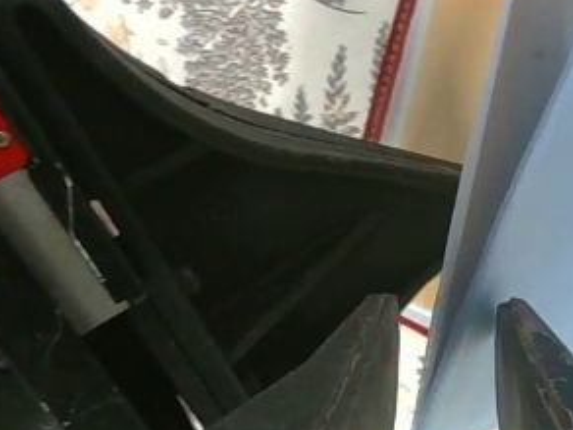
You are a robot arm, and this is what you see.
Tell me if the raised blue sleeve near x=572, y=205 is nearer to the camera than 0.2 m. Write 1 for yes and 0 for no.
1
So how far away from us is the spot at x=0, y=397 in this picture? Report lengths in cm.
Its depth is about 14 cm.
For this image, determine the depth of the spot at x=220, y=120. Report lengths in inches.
Its depth is about 6 in.
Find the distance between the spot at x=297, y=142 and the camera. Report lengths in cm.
Depth: 17 cm.
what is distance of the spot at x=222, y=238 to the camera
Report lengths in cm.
It's about 17 cm away.
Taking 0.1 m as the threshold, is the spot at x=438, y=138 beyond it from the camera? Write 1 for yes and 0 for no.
1
